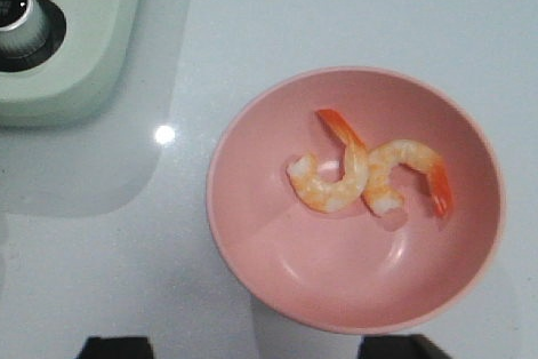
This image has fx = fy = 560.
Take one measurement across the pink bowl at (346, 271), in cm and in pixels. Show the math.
Real size ≈ 13.5 cm
Edges: (207, 200), (504, 200)
Size in the image = 504 - 207 = 297 px
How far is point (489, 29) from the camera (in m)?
0.36
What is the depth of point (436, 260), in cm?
27.7
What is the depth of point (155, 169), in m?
0.34
